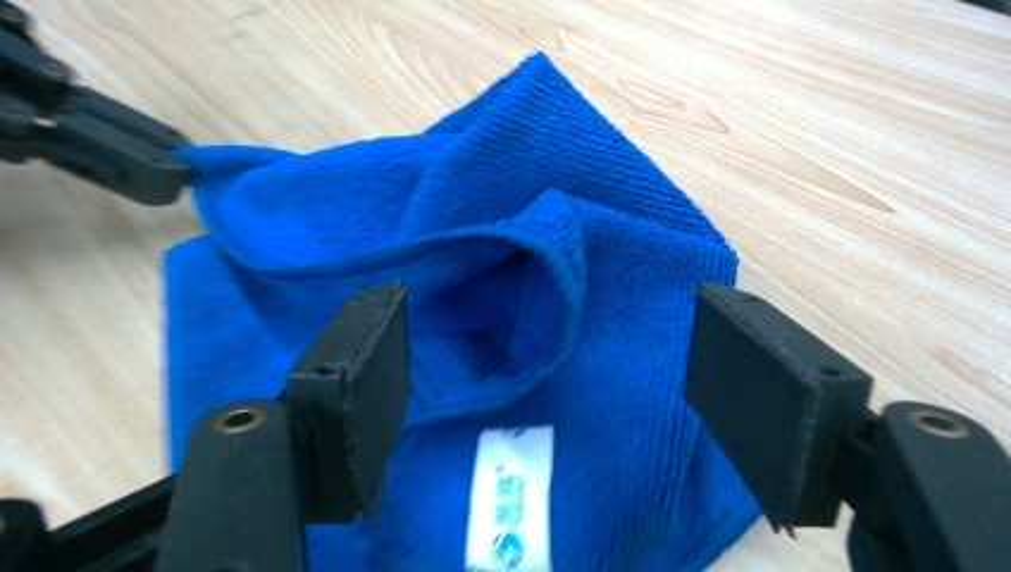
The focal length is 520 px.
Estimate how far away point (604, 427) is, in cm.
13.0
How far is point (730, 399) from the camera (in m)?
0.085
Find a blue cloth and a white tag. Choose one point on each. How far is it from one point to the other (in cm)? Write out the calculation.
Blue cloth: at (511, 208), depth: about 15.3 cm
White tag: at (511, 489), depth: about 13.4 cm
Difference across the image: about 7.6 cm
Depth difference = 15.3 - 13.4 = 1.9 cm
Total distance = sqrt(difference across the image^2 + depth difference^2) = sqrt(7.6^2 + 1.9^2) = 7.8 cm
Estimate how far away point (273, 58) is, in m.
0.280
